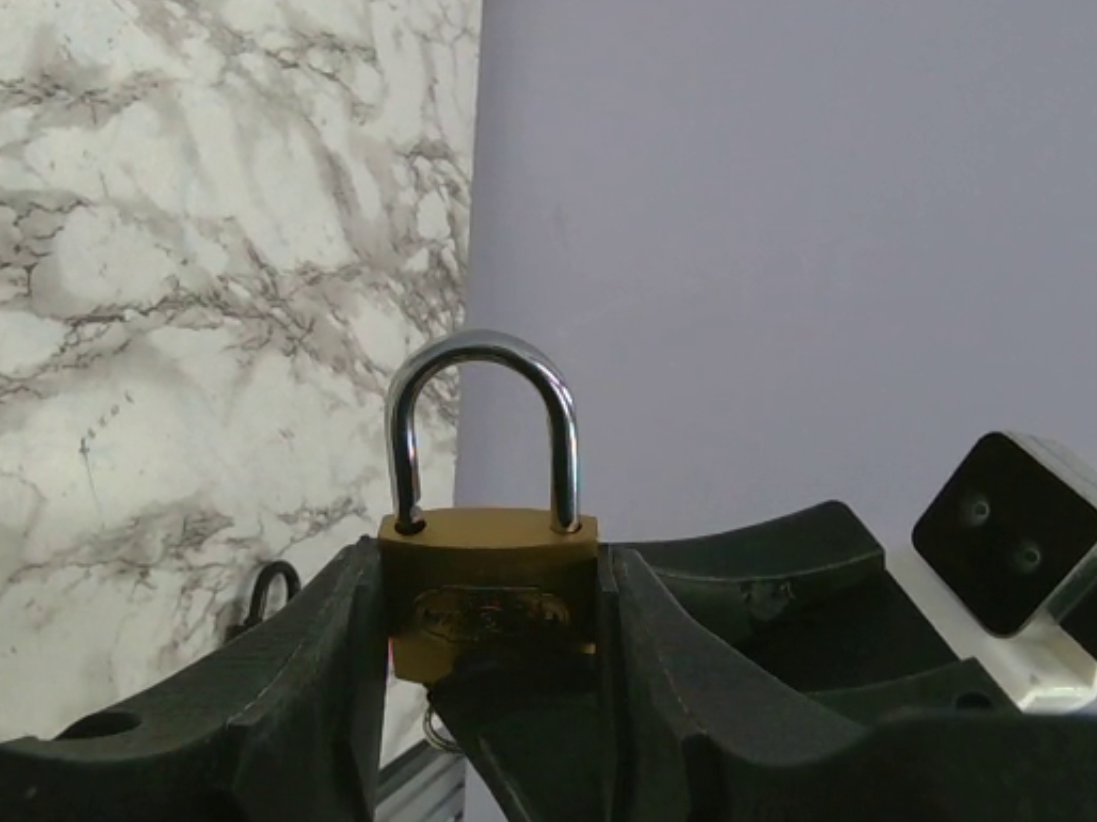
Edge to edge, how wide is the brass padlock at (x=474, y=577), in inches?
1.2
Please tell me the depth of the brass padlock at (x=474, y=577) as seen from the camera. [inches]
5.4
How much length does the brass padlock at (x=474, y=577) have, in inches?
2.0
